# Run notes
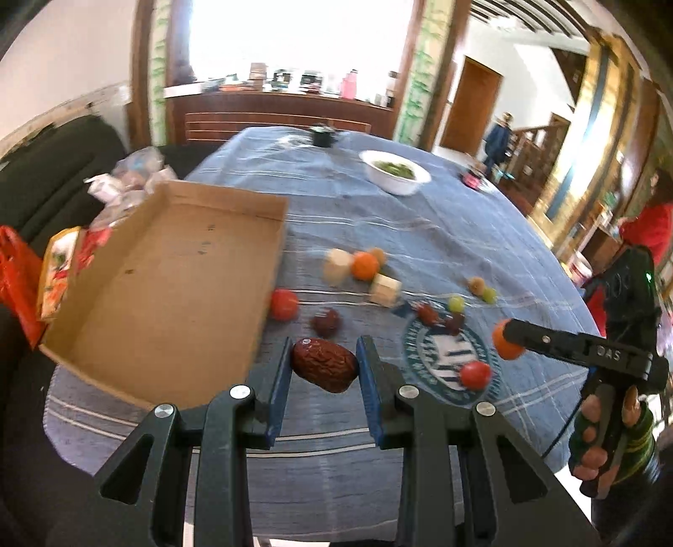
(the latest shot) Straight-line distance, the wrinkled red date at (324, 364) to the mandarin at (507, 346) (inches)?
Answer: 6.3
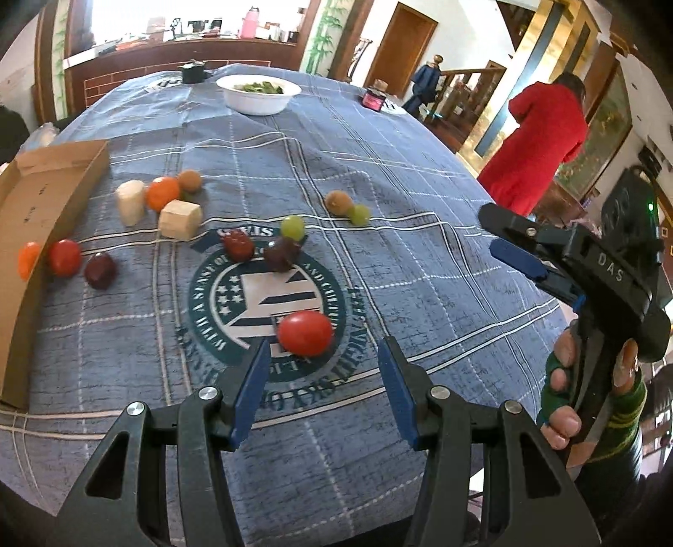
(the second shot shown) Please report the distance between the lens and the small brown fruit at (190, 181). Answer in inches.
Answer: 8.7
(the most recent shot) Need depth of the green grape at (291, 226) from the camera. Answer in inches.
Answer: 8.6
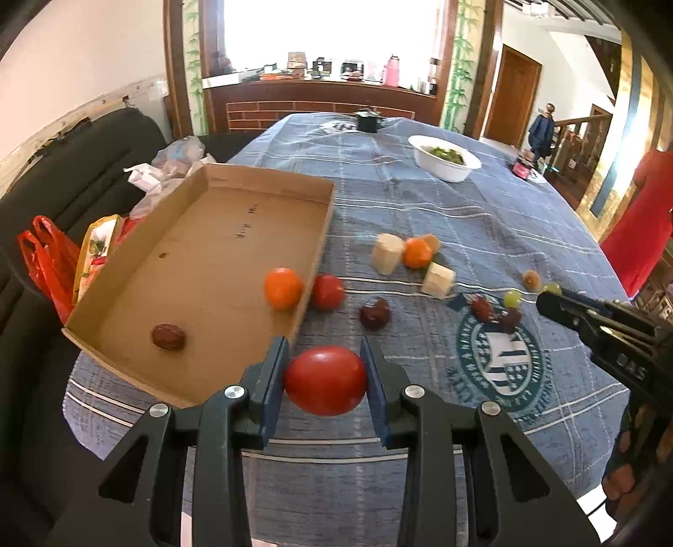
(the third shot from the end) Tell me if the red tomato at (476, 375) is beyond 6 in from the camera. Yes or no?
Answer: yes
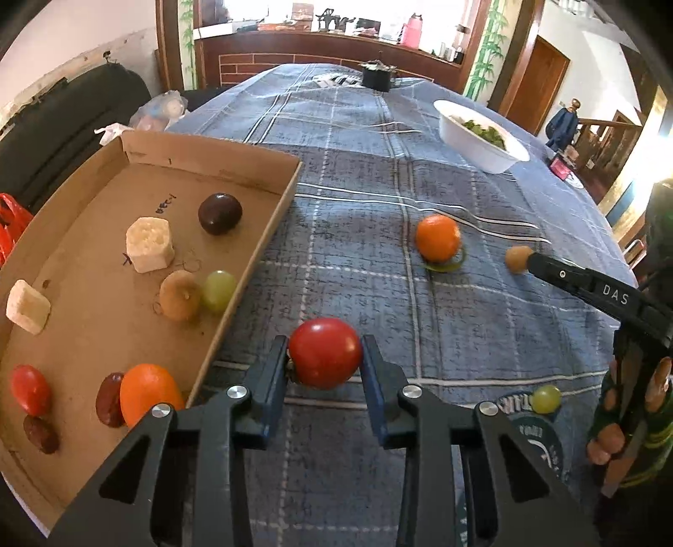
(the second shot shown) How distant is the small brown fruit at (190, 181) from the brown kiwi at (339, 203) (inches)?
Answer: 6.1
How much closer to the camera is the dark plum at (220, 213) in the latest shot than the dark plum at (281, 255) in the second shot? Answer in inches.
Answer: 1.6
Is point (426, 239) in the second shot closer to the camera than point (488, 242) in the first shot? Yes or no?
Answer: yes
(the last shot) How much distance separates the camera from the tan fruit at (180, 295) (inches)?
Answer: 4.7
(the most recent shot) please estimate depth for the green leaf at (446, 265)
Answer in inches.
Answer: 7.1
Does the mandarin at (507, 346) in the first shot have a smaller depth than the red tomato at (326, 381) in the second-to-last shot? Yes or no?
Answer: no
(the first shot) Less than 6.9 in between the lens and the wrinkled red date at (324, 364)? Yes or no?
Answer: yes
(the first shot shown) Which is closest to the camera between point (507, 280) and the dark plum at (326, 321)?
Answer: dark plum at (326, 321)
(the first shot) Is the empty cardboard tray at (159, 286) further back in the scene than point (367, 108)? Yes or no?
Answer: no
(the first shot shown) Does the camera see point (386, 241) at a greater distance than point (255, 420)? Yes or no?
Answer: yes
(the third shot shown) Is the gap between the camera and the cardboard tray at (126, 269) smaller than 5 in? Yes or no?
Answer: no
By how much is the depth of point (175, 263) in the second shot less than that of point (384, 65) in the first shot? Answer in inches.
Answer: 33.1
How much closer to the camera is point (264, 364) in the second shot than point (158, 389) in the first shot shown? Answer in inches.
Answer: 2.6
